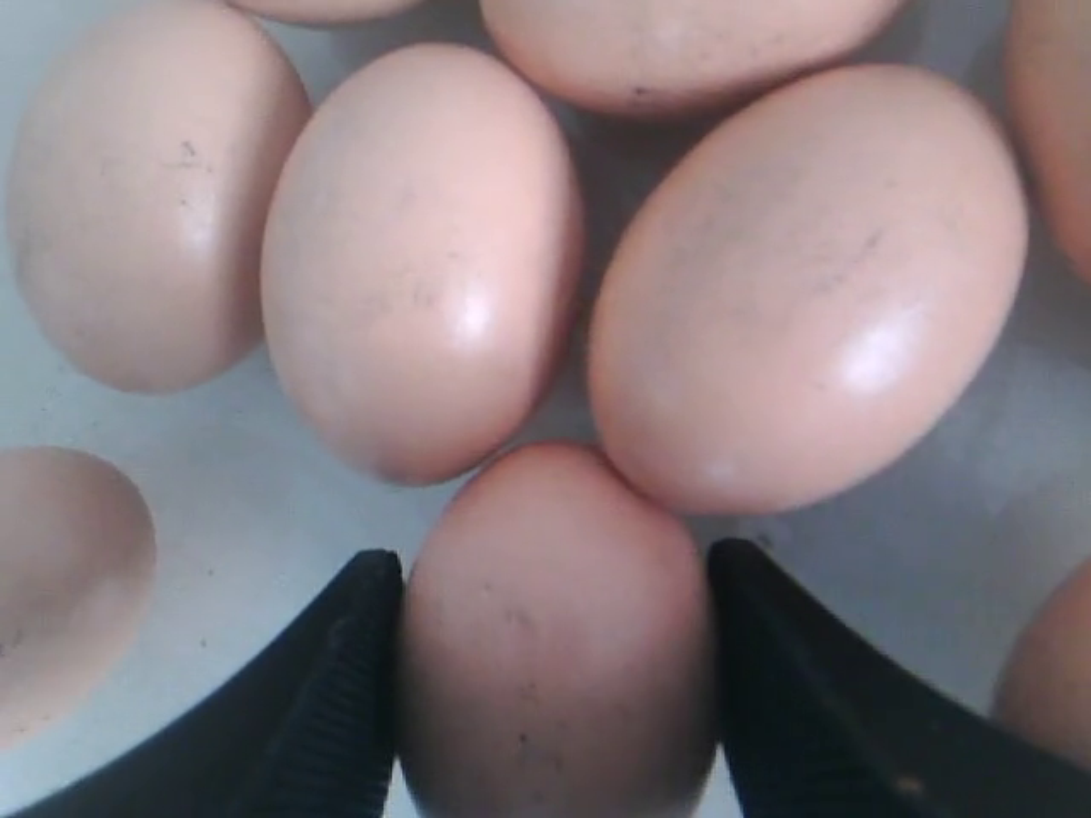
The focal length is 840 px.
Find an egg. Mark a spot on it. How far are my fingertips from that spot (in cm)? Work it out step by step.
Where the fingertips would meet: at (553, 612), depth ≈ 12.0 cm
Egg: at (808, 290), depth ≈ 8.0 cm
Forward = object depth − fingertip depth = 8.0 − 12.0 = -4.0 cm
Right of the fingertips ≈ 2.4 cm
Down from the fingertips ≈ -4.2 cm
Straight-line distance = √(forward² + right² + down²) = √((-4.0)² + 2.4² + (-4.2)²) = 6.3 cm
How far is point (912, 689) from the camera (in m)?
0.079
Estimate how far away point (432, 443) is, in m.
0.100
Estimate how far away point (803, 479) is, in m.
0.086
